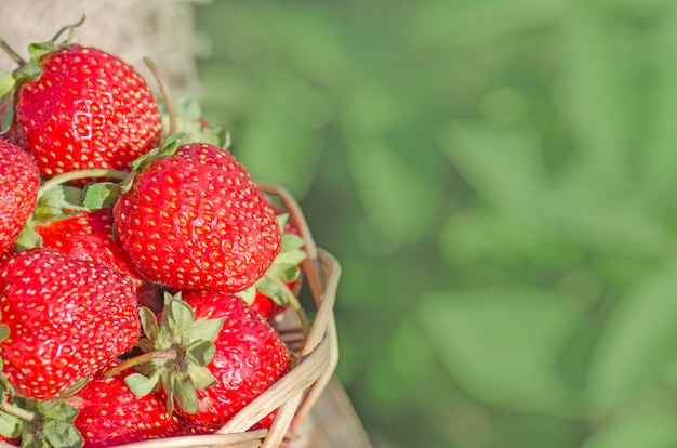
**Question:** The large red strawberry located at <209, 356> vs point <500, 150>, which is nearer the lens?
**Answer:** The large red strawberry located at <209, 356>, by the look of it.

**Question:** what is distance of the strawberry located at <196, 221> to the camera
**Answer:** Roughly 12.3 inches.

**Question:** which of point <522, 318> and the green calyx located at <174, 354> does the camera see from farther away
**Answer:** My answer is point <522, 318>.

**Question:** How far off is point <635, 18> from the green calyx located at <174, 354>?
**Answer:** Roughly 8.7 inches.

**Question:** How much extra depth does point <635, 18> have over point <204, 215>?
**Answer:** Point <635, 18> sits 5.4 inches further back.

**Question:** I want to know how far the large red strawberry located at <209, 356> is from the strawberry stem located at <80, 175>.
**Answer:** Estimated: 2.2 inches.

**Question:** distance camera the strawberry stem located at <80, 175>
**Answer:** It's 12.6 inches away.

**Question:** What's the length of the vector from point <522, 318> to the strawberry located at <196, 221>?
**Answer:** About 6.1 inches, straight-line.

